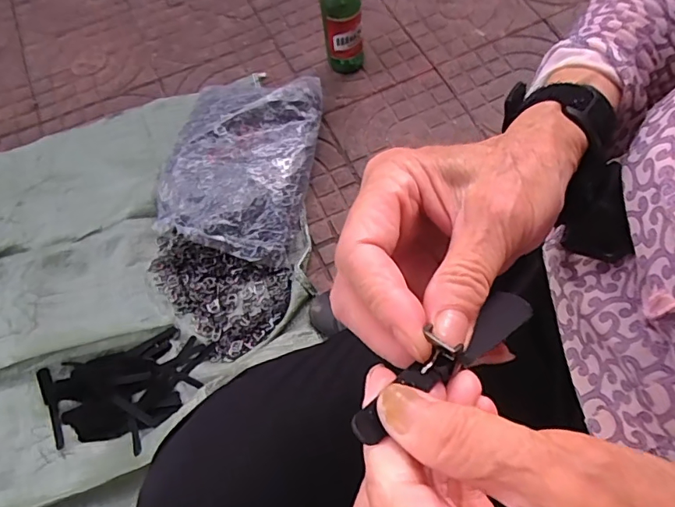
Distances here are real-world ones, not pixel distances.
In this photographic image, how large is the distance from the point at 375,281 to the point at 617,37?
23.2 cm

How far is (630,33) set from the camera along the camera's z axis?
0.963 feet

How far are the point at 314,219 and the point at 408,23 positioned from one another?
1.623 feet

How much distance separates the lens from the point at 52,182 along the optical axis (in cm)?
85.7

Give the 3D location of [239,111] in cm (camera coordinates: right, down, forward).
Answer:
(-16.7, -24.3, 84.5)

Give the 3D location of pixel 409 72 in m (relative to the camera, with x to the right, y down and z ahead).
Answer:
(0.140, -0.351, 0.956)

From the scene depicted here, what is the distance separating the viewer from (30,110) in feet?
3.072

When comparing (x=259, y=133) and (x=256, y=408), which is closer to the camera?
(x=256, y=408)

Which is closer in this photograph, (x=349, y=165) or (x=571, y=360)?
(x=571, y=360)

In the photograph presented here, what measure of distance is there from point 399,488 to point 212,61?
1.001 m

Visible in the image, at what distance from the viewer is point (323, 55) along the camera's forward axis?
3.261 feet

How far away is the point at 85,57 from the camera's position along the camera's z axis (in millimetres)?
978

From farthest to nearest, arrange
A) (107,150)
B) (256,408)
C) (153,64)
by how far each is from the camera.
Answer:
(153,64) > (107,150) > (256,408)

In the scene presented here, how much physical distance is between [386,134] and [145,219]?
1.437 feet

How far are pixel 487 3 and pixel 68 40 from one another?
2.801ft

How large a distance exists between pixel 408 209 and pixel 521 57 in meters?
0.879

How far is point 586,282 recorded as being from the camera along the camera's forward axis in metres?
0.283

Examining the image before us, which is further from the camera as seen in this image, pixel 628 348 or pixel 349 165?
pixel 349 165

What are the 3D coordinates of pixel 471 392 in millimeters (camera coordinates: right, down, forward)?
(48, 50, 177)

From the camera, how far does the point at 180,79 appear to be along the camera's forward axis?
38.43 inches

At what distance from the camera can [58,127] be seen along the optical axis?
0.922 metres

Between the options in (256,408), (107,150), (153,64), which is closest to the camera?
(256,408)

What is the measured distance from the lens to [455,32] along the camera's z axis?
3.276 ft
